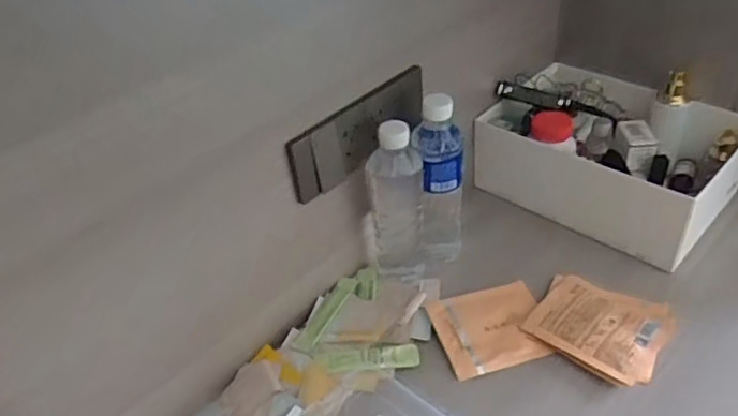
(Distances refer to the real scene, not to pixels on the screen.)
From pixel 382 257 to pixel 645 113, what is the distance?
44.5 cm

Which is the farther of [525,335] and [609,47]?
[609,47]

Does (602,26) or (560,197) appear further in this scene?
(602,26)

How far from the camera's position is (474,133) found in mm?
828

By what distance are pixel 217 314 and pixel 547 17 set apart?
72.9cm

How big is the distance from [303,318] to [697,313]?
17.28 inches

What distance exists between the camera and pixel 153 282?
602 millimetres

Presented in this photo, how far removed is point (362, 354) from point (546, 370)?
19.4cm

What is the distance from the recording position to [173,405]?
0.64 m

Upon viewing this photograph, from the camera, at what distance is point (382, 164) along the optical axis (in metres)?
0.66

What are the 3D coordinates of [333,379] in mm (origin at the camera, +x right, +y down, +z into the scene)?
(-38, 180, 652)

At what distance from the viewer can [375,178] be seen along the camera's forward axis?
26.47 inches

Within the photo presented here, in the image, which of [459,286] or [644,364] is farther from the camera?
[459,286]

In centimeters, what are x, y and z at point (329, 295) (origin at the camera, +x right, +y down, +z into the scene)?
(-4.6, 10.2, 72.4)

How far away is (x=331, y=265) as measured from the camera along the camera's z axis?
741mm

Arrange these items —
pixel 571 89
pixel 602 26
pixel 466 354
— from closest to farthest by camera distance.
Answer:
pixel 466 354
pixel 571 89
pixel 602 26

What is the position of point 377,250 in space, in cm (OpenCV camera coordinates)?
(1.0, 5.2, 75.6)

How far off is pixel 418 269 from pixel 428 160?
164mm

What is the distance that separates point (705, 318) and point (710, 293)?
4.2 centimetres

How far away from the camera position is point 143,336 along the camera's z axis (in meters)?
0.61

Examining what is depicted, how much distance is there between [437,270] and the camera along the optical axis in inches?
30.24

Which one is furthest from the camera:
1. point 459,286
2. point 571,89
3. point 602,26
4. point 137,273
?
point 602,26

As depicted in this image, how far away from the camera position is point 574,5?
1.01 meters
